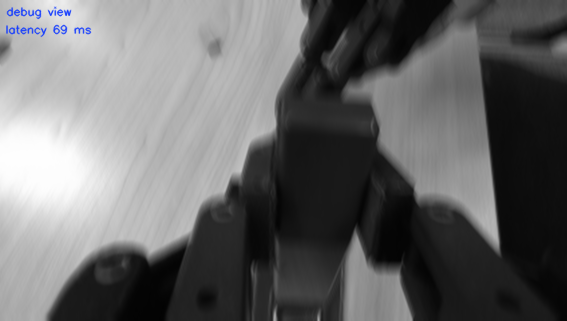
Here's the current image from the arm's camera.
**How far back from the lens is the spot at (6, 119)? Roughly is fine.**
Approximately 273 mm.

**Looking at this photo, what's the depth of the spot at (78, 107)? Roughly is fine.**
Approximately 270 mm.

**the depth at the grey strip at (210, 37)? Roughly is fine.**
Approximately 285 mm.

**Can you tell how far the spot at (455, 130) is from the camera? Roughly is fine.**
Approximately 209 mm.

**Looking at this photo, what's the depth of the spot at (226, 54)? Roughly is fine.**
Approximately 281 mm.

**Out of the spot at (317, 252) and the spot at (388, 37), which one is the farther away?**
The spot at (388, 37).

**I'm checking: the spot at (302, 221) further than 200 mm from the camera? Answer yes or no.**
No.

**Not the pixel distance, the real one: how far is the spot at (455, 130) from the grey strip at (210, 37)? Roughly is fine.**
Approximately 233 mm.

